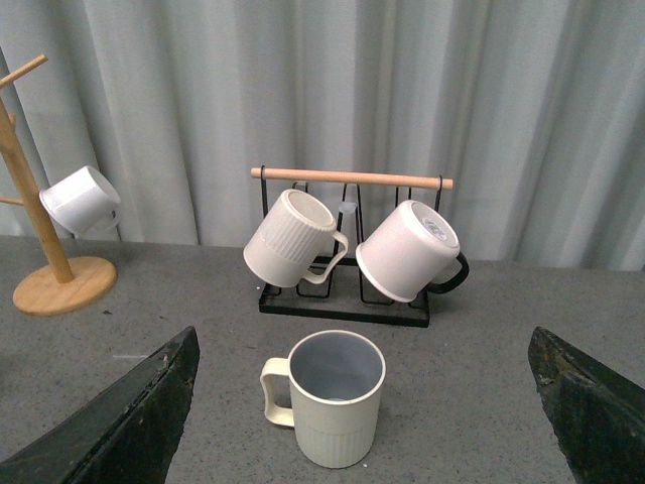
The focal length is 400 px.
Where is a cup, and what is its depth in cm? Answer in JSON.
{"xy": [335, 368], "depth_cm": 40.0}
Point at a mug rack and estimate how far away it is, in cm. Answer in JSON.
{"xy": [348, 297], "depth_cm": 56.9}
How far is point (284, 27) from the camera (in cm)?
53.0
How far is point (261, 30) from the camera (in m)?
0.516
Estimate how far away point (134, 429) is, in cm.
7.1
